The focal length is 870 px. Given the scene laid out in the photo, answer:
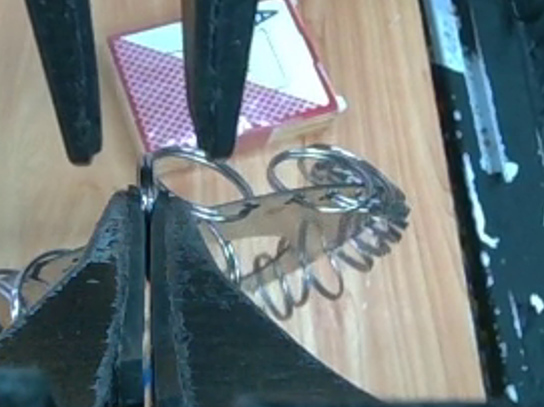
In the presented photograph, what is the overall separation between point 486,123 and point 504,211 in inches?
1.76

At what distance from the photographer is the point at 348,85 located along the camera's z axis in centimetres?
42.3

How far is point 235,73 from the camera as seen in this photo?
13.5cm

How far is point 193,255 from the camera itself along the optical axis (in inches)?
4.57

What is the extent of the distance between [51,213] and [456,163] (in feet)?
0.628

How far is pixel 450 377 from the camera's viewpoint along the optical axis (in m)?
0.384

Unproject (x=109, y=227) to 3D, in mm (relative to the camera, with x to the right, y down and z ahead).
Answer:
(-24, 3, 127)

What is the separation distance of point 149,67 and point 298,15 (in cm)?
7.7

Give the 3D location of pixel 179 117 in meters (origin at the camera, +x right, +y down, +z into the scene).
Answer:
(-0.041, -0.038, 0.378)

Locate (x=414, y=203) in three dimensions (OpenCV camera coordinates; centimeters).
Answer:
(6.3, -0.1, 40.8)

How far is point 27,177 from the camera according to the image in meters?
0.376

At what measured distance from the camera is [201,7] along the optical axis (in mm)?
127

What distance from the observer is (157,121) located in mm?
375

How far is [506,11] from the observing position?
0.457 metres

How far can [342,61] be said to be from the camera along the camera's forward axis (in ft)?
1.403
